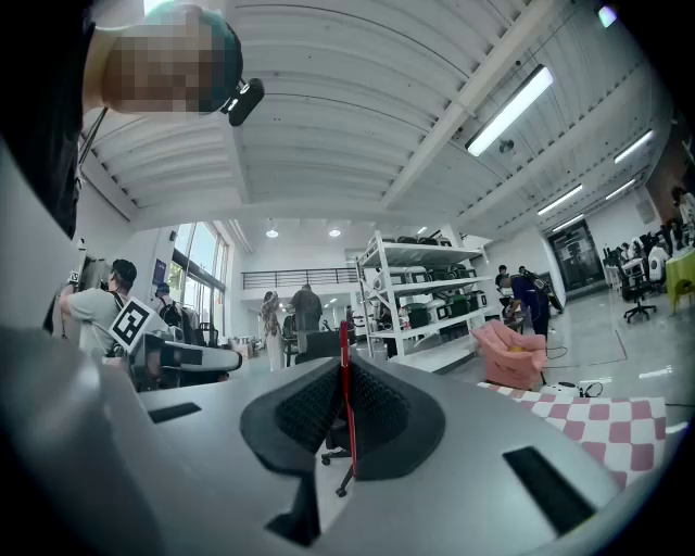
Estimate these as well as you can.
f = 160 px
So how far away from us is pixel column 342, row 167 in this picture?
1.8 m.

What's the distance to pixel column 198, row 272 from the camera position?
3.7 m.

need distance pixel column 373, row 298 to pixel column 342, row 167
1.6 m.

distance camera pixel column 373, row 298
1.9 m.

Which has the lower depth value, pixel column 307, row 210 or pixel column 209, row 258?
Pixel column 307, row 210.

